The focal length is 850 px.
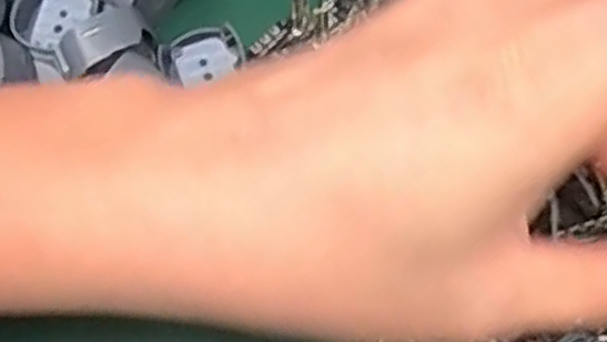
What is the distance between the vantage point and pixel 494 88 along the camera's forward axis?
14.2cm

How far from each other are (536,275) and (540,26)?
1.99 inches

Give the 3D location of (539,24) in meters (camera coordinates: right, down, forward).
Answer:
(0.039, -0.024, 0.142)

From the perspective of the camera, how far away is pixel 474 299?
158 millimetres

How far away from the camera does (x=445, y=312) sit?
0.158m

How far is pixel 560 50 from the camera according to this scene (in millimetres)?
140

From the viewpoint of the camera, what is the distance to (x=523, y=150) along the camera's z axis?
0.467 feet

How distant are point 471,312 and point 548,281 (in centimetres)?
1.9

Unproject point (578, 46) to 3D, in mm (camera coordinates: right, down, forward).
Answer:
(45, -20, 140)

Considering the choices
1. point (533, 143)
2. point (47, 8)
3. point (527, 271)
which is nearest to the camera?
point (533, 143)

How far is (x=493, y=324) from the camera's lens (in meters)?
0.164

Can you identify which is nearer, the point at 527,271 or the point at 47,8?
the point at 527,271

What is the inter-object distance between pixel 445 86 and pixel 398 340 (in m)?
0.052

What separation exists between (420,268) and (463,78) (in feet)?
0.113

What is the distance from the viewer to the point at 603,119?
0.144 m

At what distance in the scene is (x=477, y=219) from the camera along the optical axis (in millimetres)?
149

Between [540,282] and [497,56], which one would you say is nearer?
[497,56]

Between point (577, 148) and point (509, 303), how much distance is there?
3.4cm

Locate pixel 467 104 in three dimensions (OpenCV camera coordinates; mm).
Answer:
(28, -11, 144)

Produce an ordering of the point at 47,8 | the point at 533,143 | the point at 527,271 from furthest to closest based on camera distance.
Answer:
the point at 47,8
the point at 527,271
the point at 533,143

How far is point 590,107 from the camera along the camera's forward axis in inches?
5.55

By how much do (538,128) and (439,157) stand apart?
17 mm

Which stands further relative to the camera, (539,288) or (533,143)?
(539,288)
